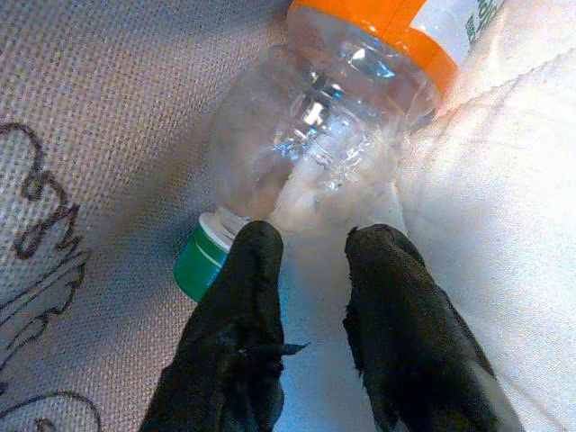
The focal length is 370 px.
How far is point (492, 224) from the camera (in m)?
0.09
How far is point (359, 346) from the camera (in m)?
0.08
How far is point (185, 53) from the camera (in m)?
0.09
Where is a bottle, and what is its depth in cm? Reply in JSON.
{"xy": [310, 126], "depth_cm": 9.2}
